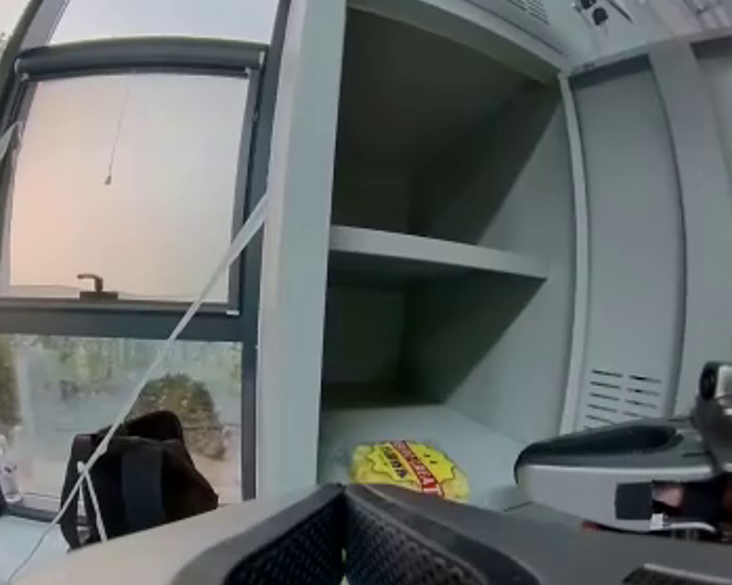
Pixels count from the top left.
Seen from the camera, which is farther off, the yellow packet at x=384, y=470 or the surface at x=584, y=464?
the yellow packet at x=384, y=470
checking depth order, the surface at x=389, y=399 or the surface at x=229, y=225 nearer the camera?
the surface at x=389, y=399
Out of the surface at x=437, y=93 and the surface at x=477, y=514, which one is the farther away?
the surface at x=437, y=93
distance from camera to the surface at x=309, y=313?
around 7.4 in
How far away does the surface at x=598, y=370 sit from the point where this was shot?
around 10.3 in
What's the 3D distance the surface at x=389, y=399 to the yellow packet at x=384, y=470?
around 12.8 in
